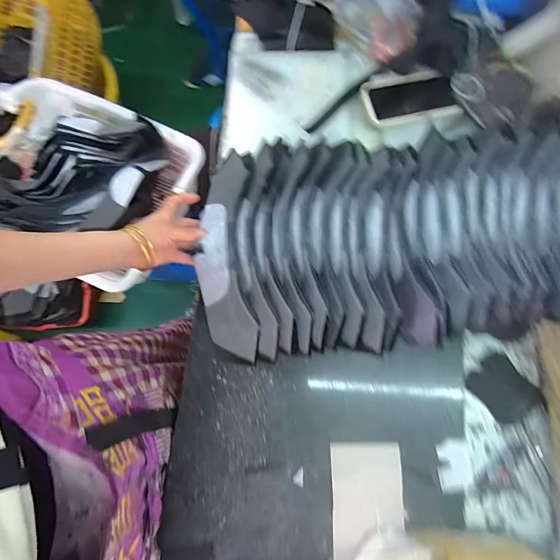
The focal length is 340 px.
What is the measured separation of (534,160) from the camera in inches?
19.41

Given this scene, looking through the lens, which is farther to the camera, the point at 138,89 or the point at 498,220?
the point at 138,89

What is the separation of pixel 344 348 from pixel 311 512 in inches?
8.44

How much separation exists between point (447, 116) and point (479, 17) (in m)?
0.204

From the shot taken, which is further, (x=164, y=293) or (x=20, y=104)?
(x=164, y=293)

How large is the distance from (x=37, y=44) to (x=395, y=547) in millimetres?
1463

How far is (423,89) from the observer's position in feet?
1.841

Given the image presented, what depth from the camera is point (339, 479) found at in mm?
445

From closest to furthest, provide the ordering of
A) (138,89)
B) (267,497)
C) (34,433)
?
(34,433), (267,497), (138,89)

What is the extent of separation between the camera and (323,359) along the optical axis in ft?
1.583

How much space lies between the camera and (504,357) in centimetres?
51.5

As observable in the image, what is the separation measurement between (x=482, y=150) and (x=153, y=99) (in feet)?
4.825

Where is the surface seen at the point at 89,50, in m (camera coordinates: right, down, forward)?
(-0.583, -0.702, 1.038)

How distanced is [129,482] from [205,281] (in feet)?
0.813

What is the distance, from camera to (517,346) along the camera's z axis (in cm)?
51.7

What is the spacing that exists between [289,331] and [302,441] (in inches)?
6.04

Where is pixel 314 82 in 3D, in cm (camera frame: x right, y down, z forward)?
(5.7, -32.9, 56.4)

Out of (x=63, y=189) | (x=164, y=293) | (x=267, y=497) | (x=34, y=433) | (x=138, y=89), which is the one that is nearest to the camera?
(x=34, y=433)

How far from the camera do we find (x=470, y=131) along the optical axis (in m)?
0.560

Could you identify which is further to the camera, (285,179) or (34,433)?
(285,179)

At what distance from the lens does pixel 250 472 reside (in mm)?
455

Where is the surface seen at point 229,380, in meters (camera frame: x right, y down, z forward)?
(-0.071, 0.142, 0.478)

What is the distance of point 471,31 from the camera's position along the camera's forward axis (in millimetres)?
533
